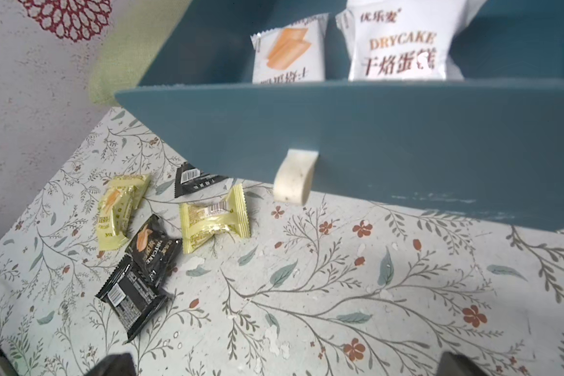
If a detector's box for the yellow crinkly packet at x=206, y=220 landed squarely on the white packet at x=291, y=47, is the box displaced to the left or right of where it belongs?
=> Right.
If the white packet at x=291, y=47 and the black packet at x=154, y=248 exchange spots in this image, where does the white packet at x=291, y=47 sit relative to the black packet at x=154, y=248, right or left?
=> Left.
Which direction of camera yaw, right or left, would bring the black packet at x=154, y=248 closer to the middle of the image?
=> Left.
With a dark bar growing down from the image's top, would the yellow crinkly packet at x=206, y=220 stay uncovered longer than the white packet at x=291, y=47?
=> Yes.
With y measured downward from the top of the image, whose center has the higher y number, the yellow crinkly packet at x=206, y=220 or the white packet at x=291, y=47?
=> The yellow crinkly packet.
